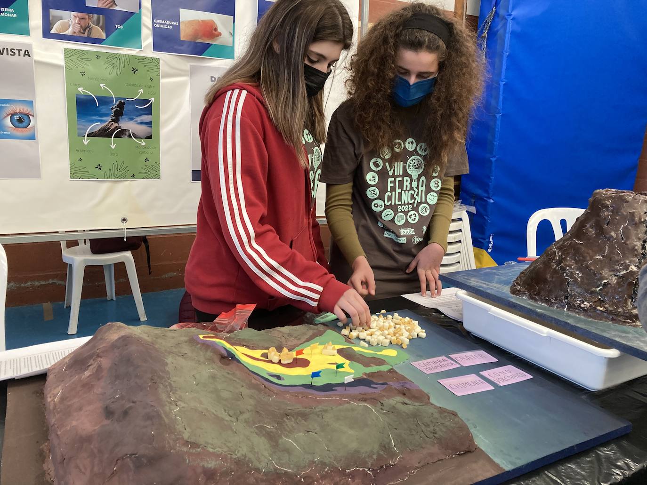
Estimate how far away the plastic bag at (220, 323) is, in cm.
106.1
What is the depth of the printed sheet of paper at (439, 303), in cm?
143.8
